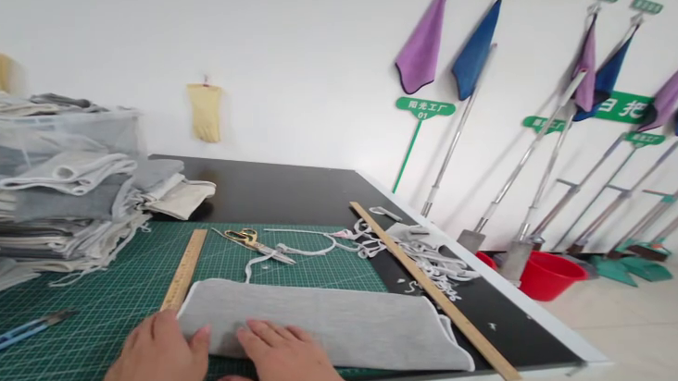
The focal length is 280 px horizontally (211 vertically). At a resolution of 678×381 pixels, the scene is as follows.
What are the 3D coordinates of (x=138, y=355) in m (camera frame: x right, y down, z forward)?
(-0.192, 0.209, 0.244)

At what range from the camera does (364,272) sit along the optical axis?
0.556 m

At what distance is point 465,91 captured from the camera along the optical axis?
1450 millimetres

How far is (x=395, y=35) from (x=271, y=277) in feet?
4.435

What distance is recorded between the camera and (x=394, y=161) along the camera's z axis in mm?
1586

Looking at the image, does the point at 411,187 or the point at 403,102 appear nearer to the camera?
the point at 403,102

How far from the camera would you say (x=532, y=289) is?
187.5 centimetres

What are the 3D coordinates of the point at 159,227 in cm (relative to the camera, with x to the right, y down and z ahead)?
(-41.4, 11.2, 62.0)

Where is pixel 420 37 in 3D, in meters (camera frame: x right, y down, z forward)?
(0.328, -0.831, 1.266)

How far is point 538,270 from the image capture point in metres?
1.854

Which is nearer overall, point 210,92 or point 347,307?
point 347,307

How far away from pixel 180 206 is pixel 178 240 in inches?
5.83

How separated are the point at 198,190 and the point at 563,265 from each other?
88.47 inches

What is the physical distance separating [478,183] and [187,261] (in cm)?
164.7

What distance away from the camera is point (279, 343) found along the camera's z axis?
0.301m

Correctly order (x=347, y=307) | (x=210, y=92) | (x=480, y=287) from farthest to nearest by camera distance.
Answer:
(x=210, y=92)
(x=480, y=287)
(x=347, y=307)

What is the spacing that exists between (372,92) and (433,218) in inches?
38.90

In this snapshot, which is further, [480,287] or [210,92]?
[210,92]

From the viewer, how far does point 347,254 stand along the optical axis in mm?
613

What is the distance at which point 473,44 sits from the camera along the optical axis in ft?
4.390

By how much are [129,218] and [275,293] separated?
1.421 feet

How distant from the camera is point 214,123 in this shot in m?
1.267

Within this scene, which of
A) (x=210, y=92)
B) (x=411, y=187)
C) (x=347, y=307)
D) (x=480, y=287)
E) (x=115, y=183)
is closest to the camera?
(x=347, y=307)
